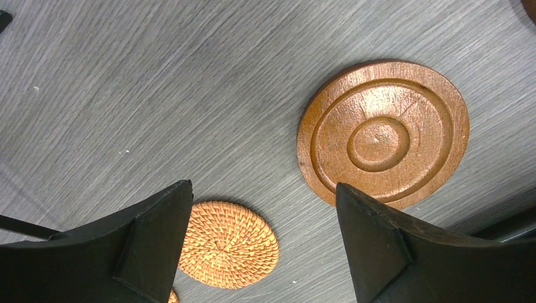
(1) In this picture, the round woven coaster seen at <229, 255> is left of the gripper or right?
Solution: In this image, the round woven coaster seen at <229, 255> sits on the gripper's left.
